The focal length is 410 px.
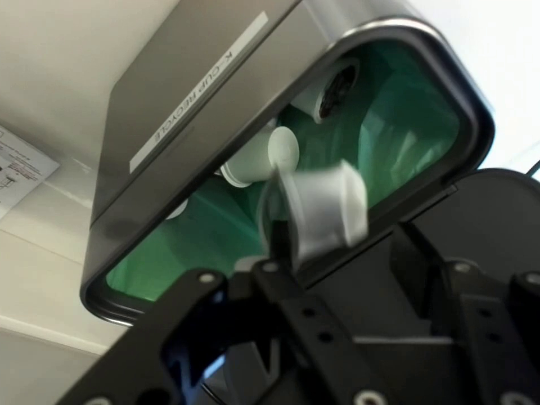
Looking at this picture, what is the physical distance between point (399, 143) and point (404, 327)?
10.4cm

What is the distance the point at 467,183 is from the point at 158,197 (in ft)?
0.520

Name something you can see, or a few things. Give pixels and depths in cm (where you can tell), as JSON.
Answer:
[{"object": "bin", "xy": [234, 84], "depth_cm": 19.6}, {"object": "blurred white pod", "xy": [326, 210]}]

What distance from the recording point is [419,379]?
0.085m

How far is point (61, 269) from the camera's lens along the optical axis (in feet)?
1.656

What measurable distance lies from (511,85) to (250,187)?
325 mm

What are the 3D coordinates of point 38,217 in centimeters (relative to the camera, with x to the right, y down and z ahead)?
(-25.6, 1.7, 45.3)

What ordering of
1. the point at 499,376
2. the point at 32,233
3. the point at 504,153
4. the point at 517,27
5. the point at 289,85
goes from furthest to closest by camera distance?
the point at 504,153
the point at 32,233
the point at 517,27
the point at 289,85
the point at 499,376

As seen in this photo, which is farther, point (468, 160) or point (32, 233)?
point (32, 233)

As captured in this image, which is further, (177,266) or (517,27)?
(517,27)

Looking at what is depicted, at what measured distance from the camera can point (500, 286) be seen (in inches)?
4.96

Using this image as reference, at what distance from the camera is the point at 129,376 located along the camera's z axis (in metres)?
0.082

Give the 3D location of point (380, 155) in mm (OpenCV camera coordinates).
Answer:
(67, -28, 250)

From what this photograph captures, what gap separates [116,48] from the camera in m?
0.347

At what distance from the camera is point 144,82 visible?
304mm

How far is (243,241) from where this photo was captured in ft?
0.995

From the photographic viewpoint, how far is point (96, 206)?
265 mm

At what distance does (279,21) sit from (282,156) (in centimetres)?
12.2
